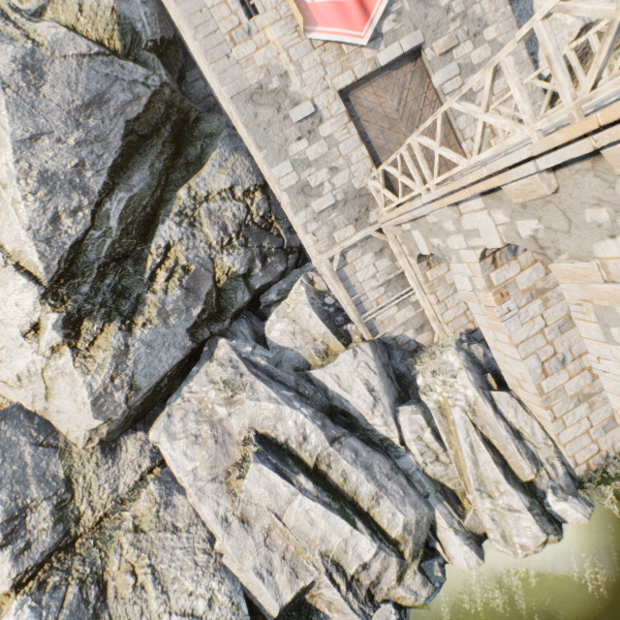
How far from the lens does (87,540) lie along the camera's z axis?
8.90 m

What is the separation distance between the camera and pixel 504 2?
31.4 ft

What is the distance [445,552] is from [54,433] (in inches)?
491

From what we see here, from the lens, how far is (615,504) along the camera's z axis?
720 centimetres

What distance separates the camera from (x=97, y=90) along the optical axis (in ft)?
31.0

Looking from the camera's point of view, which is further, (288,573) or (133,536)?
(133,536)

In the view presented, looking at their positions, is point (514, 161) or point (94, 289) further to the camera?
point (94, 289)

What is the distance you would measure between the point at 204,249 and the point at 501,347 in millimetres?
9196

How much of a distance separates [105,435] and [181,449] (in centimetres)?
282

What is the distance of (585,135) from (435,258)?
645 centimetres

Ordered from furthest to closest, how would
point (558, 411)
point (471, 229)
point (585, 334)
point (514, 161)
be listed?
point (558, 411) → point (471, 229) → point (585, 334) → point (514, 161)

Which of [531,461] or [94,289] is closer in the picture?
[531,461]

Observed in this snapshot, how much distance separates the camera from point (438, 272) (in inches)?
392

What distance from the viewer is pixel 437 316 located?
10516 millimetres

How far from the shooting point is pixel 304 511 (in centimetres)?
788

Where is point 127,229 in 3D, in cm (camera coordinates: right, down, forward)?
(-563, -250, 956)

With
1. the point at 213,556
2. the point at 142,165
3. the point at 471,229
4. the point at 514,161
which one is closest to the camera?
the point at 514,161

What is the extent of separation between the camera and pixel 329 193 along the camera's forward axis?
31.8 ft

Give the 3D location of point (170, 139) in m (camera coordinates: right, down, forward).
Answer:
(-4.87, -5.96, 10.87)

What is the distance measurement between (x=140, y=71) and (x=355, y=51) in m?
6.83

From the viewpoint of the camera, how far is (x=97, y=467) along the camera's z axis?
32.3 feet

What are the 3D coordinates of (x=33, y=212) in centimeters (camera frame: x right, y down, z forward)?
(-750, -264, 841)

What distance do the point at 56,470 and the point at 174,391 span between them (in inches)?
159
